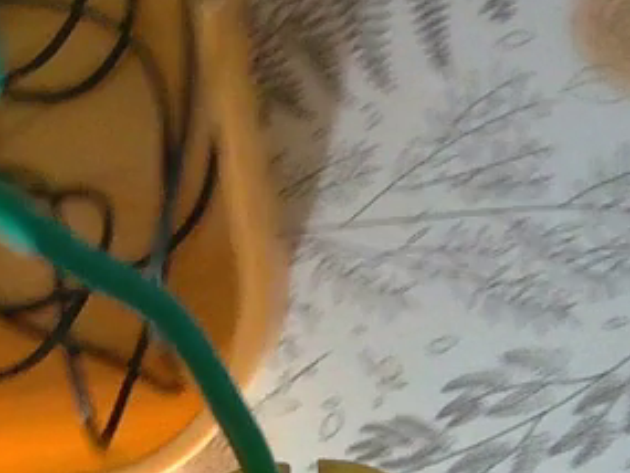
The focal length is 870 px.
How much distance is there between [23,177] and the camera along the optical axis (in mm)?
277

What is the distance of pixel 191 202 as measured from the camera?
26.3cm

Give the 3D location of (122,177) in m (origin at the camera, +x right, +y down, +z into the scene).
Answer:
(-0.061, -0.019, 0.269)

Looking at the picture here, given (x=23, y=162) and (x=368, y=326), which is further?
(x=23, y=162)

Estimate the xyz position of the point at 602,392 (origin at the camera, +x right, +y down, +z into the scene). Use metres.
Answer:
(0.077, 0.042, 0.238)

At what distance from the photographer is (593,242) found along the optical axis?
0.240 metres

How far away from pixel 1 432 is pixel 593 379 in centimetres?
17.6

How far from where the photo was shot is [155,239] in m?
0.261

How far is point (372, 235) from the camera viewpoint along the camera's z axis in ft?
0.835

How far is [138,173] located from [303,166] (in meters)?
0.052

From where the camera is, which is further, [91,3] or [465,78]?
[91,3]

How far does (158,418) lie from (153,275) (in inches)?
1.75

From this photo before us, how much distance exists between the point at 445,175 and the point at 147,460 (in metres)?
0.115

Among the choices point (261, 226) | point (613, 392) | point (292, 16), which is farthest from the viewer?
point (292, 16)

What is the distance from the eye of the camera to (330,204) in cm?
25.8

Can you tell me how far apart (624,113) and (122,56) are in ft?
0.501

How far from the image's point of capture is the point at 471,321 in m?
0.247

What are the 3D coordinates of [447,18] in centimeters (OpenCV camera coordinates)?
(3.9, -6.4, 25.3)

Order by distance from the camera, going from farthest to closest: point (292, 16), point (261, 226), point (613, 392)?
point (292, 16), point (613, 392), point (261, 226)

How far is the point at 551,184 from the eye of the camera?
24.4 centimetres

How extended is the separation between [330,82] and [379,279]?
0.061m

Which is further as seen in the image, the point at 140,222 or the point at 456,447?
the point at 140,222

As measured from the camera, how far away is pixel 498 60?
0.249 metres
